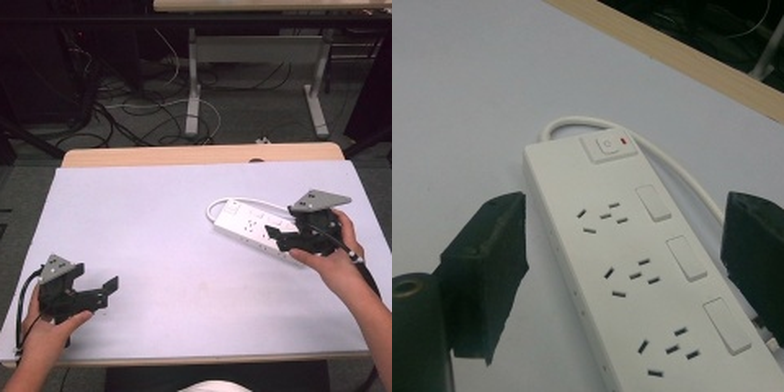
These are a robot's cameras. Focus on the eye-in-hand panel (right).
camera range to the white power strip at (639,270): 21.0 cm
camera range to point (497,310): 7.7 cm
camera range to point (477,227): 8.0 cm
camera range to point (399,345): 5.3 cm
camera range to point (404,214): 24.3 cm
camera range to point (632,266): 21.1 cm
